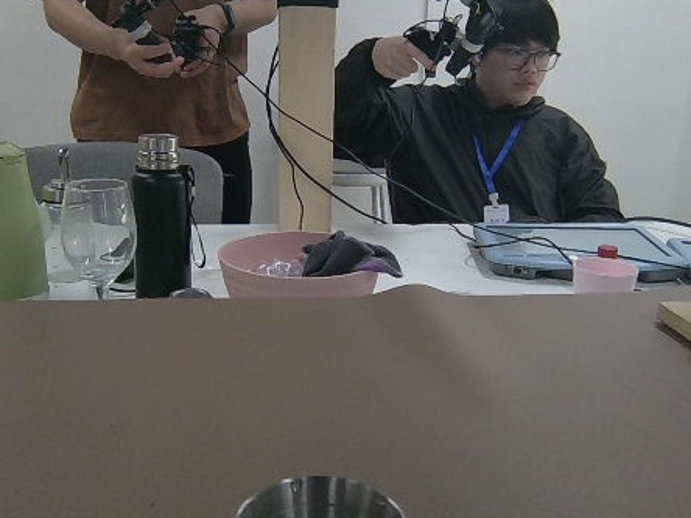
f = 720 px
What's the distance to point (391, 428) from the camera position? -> approx. 47.4 centimetres
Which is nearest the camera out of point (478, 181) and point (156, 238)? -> point (156, 238)
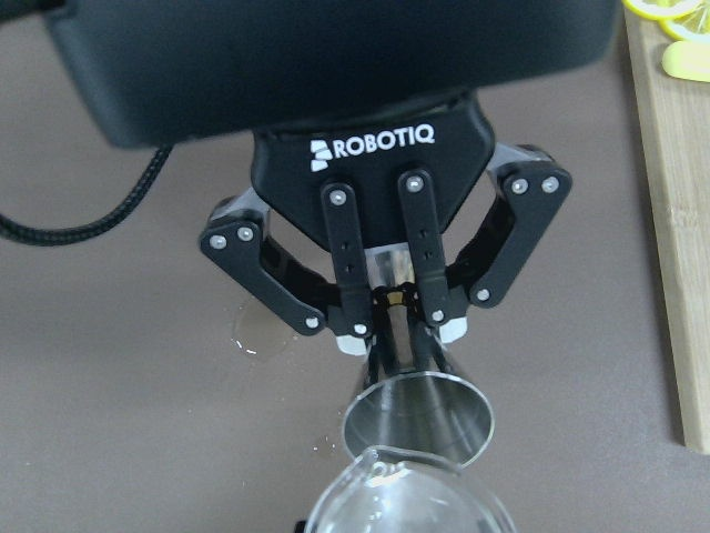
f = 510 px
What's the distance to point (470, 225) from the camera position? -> approx. 33.8 centimetres
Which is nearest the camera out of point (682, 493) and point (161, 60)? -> point (161, 60)
